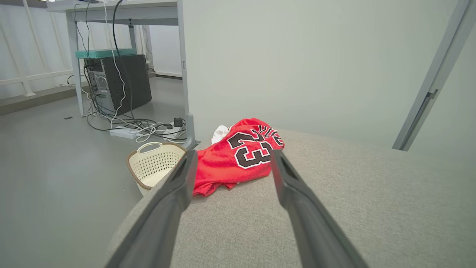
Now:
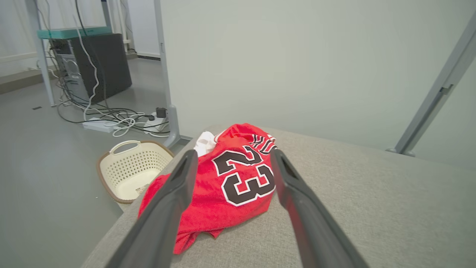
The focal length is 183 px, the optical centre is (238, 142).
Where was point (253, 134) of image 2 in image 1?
[259, 125]
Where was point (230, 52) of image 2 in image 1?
[241, 67]
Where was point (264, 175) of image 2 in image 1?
[265, 149]
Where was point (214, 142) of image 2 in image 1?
[228, 130]
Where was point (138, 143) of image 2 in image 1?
[160, 145]
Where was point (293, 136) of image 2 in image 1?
[293, 132]
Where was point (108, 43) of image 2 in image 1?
[134, 62]
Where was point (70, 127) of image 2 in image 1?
[98, 134]
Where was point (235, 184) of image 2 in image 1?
[244, 154]
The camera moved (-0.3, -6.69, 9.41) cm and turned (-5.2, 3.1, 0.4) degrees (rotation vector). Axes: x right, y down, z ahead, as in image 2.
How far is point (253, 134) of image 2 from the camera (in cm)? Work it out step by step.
Same point in image 1: (259, 125)
Lens distortion: small
Corrected for the turn = (259, 125) rotated by (5.2, -3.1, -0.4) degrees = (249, 108)
Disparity in y = 108 - 134 = -26 px
Pixels from centre = 108 - 142 = -34 px
Depth = (focal length * move down - pixels from centre * move ahead) / disparity = (183 * (-6.69) - (-34) * 9.41) / (-26) = (-1224.27 - (-319.94)) / (-26) = -904.33 / (-26) = 34.8 cm
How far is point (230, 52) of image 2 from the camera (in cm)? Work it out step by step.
Same point in image 1: (241, 67)
Lens distortion: small
Corrected for the turn = (241, 67) rotated by (5.2, -3.1, -0.4) degrees = (230, 47)
Disparity in y = 47 - 52 = -5 px, too small to triangulate
Estimated depth ~ 67.7 cm
